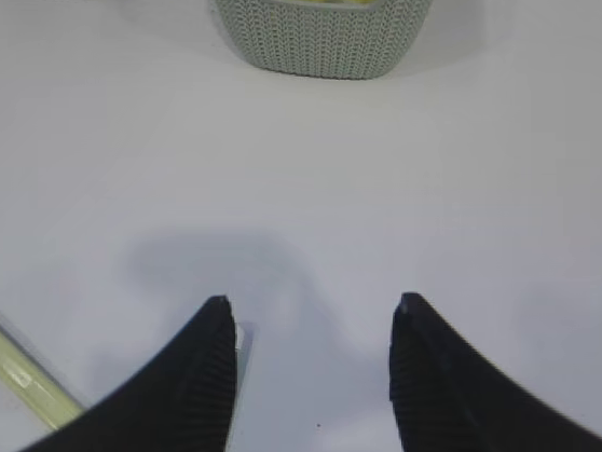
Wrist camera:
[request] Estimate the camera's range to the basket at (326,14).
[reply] 31.1 cm, roughly.
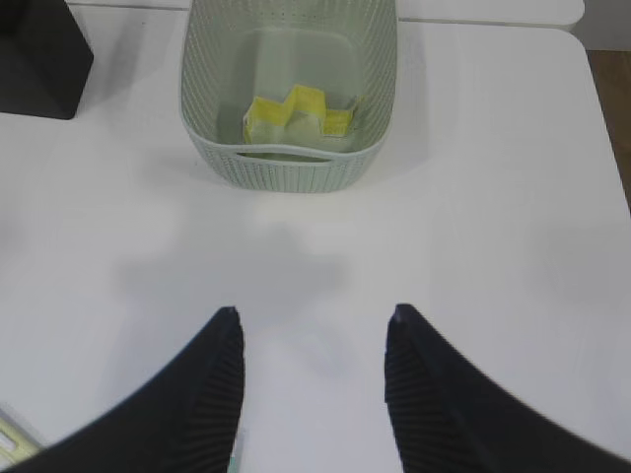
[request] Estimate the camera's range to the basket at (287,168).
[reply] 34.1 cm, roughly.
